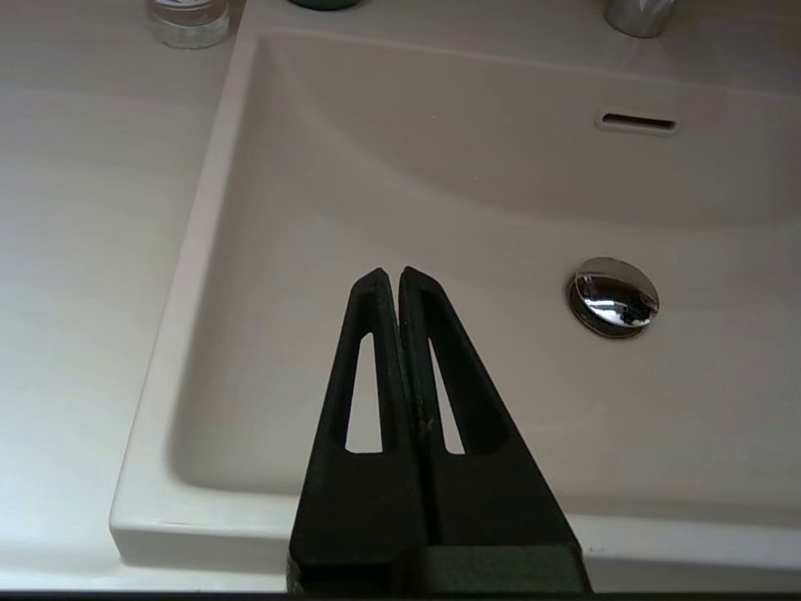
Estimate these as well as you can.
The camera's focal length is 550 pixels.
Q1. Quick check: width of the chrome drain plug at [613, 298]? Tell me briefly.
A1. For the chrome drain plug at [613, 298], the width is 0.068m.

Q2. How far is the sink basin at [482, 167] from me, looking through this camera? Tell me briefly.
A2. The depth of the sink basin at [482, 167] is 0.447m.

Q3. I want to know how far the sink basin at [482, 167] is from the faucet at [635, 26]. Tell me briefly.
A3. The distance of the sink basin at [482, 167] from the faucet at [635, 26] is about 0.157m.

